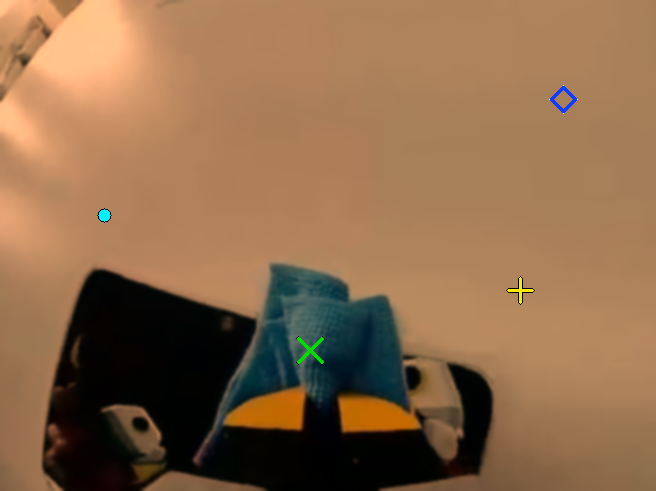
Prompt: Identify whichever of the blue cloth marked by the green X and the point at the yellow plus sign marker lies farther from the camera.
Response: point at the yellow plus sign marker

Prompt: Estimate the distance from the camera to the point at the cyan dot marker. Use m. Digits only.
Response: 0.199

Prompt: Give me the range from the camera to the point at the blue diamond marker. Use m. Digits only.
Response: 0.161

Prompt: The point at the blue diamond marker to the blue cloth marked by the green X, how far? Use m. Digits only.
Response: 0.196

